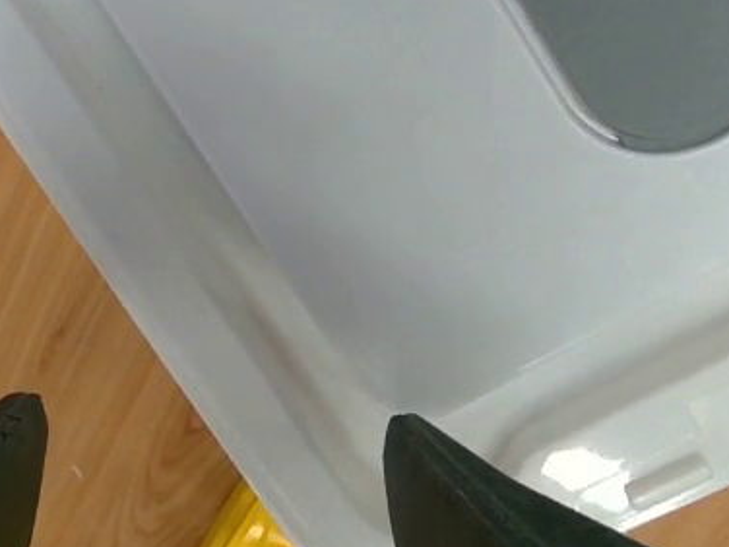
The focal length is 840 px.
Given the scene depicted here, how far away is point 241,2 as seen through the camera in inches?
5.73

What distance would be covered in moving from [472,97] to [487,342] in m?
0.044

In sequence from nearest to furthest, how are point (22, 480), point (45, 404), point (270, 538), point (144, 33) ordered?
point (22, 480) < point (144, 33) < point (270, 538) < point (45, 404)

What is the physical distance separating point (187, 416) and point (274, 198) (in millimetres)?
208

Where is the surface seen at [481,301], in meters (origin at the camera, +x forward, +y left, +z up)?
(0.158, -0.020, -0.005)

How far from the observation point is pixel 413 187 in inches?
6.02

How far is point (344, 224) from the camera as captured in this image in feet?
0.506

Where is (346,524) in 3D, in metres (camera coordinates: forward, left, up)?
(0.163, 0.004, -0.049)

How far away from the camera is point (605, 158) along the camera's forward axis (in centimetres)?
15.2

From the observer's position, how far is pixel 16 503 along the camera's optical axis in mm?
122

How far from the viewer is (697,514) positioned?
0.335 metres

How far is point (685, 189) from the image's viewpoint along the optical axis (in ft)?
0.503

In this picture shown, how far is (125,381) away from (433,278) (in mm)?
216

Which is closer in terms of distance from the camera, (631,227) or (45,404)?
(631,227)

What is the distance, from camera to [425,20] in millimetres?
146

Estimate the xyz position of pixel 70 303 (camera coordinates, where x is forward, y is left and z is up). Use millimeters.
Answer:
(330, 121, -12)

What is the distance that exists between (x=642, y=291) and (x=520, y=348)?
0.90 inches

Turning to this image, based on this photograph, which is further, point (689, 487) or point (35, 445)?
point (689, 487)

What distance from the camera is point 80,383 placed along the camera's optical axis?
0.338 m

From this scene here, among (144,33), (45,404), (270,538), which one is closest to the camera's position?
(144,33)

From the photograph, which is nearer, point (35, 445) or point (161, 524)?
point (35, 445)

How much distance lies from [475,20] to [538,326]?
5.5 centimetres
